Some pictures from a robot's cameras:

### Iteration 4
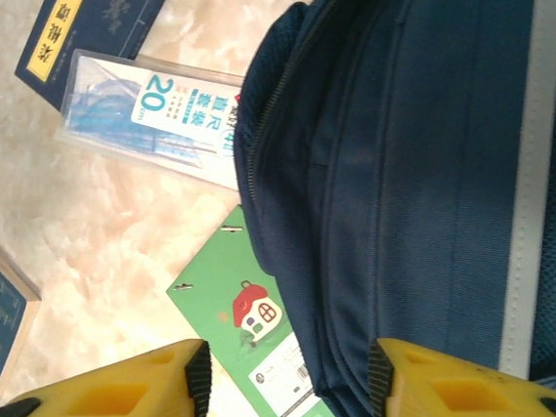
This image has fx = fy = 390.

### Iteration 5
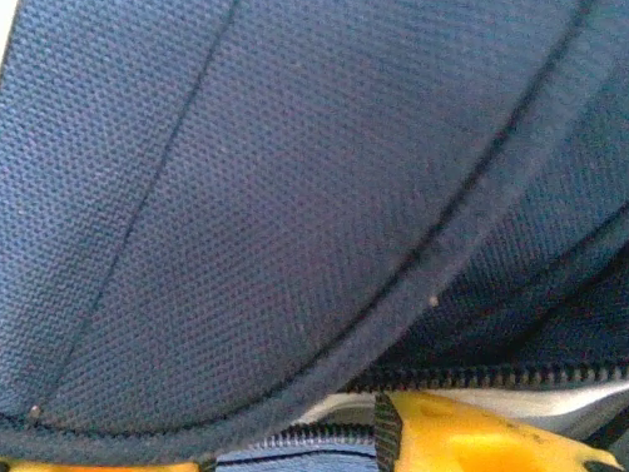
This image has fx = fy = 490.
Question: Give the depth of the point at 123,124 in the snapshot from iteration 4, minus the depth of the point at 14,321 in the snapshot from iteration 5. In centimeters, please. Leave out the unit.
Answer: 28

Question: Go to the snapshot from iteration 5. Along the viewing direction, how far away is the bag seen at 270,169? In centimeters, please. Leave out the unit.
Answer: 6

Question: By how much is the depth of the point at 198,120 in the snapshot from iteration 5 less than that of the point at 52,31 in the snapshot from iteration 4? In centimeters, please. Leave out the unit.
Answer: 33

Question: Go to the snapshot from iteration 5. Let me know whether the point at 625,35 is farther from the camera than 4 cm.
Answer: yes

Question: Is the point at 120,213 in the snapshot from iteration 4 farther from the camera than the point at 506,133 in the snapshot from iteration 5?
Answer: yes

